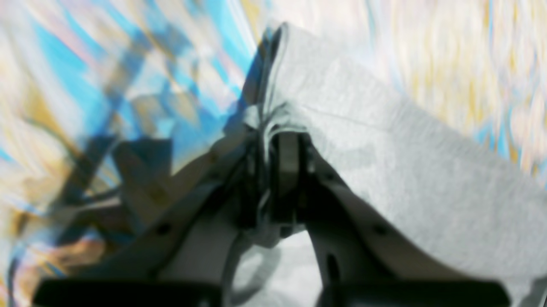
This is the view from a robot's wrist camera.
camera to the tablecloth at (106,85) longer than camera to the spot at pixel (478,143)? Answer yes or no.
no
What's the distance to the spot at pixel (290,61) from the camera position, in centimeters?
12.8 centimeters
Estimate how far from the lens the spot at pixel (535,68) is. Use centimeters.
20.8 centimeters
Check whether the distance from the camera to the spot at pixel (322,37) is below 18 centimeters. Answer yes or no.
yes
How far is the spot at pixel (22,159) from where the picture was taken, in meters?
0.102 meters
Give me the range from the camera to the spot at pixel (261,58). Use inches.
5.0 inches
